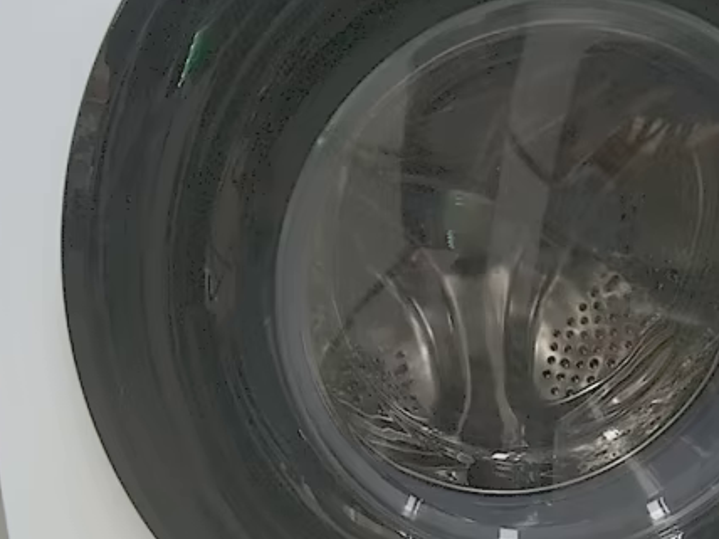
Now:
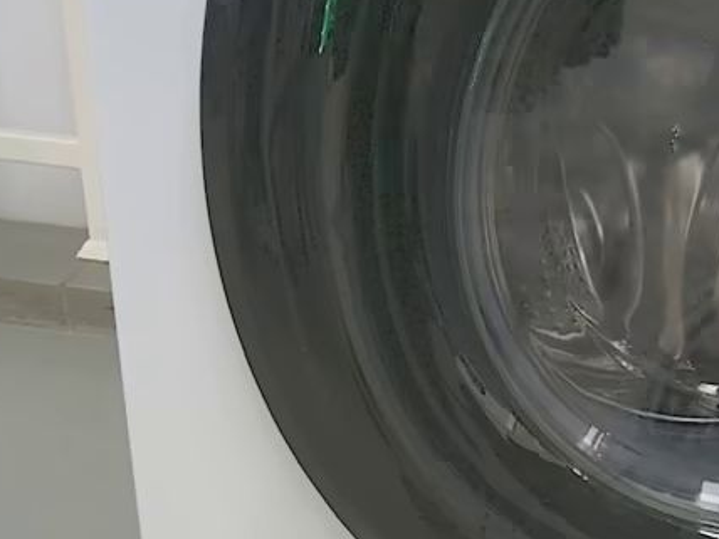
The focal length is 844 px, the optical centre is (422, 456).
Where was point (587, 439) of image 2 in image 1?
[408, 506]
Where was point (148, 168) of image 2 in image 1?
[19, 307]
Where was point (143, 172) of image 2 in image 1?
[15, 310]
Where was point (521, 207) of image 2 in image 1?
[339, 321]
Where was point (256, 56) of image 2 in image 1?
[107, 219]
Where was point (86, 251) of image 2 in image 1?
out of view
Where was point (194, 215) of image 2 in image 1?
[60, 344]
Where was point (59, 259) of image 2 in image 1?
out of view
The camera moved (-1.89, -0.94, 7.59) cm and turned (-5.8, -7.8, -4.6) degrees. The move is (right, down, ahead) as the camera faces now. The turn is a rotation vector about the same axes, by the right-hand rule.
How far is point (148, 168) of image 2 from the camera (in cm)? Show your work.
Match in image 1: (19, 307)
Lens distortion: small
Corrected for the turn = (19, 307) rotated by (5.8, 7.8, 4.6) degrees = (160, 201)
Disparity in y = 201 - 168 = 33 px
Pixels from centre = 201 - 456 = -255 px
Depth = (focal length * move down - pixels from centre * move ahead) / disparity = (844 * (-0.94) - (-255) * 7.59) / 33 = (-793.36 - (-1935.45)) / 33 = 1142.09 / 33 = 34.6 cm
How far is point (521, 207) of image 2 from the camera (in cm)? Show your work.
Match in image 1: (339, 321)
Lens distortion: small
Corrected for the turn = (339, 321) rotated by (5.8, 7.8, 4.6) degrees = (468, 230)
Disparity in x = 468 - 521 = -53 px
Pixels from centre = 468 - 422 = 46 px
Depth = (focal length * move right - pixels from centre * move ahead) / disparity = (844 * (-1.89) - 46 * 7.59) / (-53) = (-1595.16 - 349.14) / (-53) = -1944.3 / (-53) = 36.7 cm
